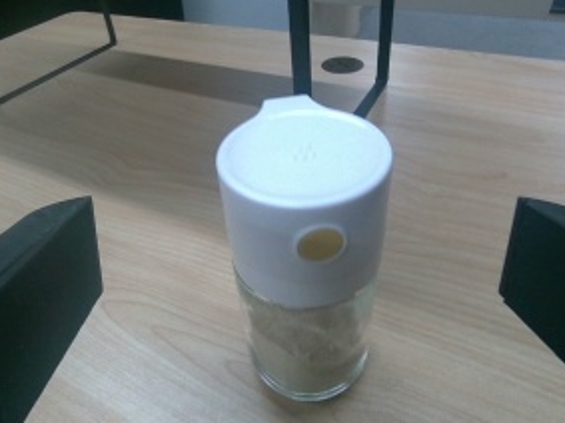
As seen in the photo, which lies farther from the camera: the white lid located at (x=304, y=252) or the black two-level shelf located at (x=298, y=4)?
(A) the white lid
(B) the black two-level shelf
(B) the black two-level shelf
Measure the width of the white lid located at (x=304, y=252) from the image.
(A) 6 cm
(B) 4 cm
(A) 6 cm
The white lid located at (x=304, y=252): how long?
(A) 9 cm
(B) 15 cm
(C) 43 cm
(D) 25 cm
(A) 9 cm
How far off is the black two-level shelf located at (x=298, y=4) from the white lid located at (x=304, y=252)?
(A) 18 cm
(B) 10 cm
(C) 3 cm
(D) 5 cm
(A) 18 cm
